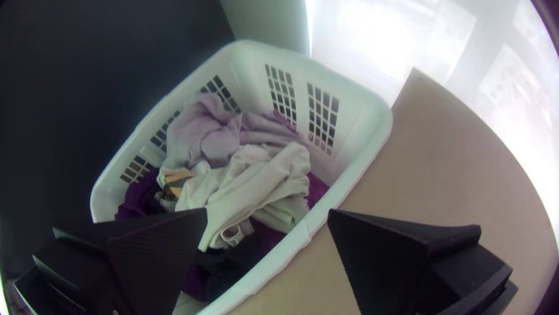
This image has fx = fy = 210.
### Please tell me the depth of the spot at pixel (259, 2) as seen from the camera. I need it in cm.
around 67.2 cm

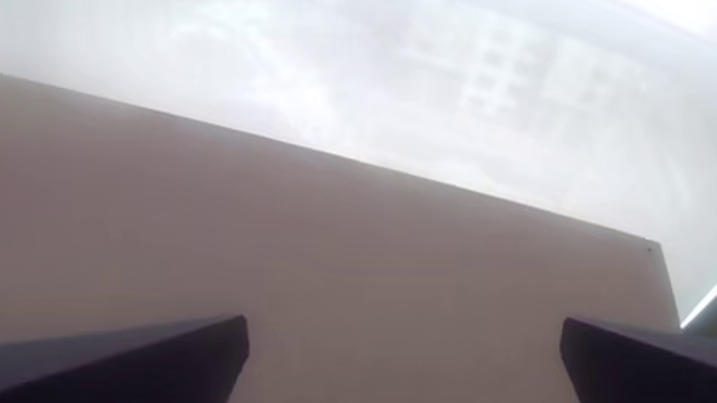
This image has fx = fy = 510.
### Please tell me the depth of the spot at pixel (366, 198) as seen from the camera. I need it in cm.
around 52.5 cm

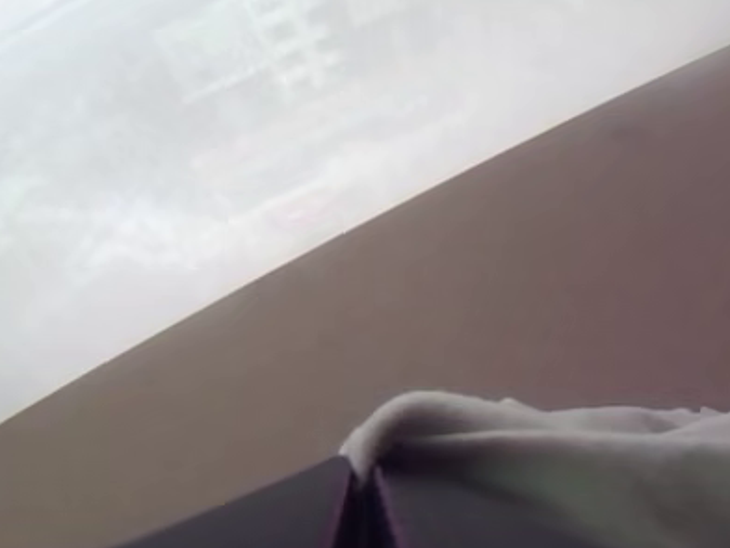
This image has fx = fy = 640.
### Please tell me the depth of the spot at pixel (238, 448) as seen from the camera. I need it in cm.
around 40.1 cm

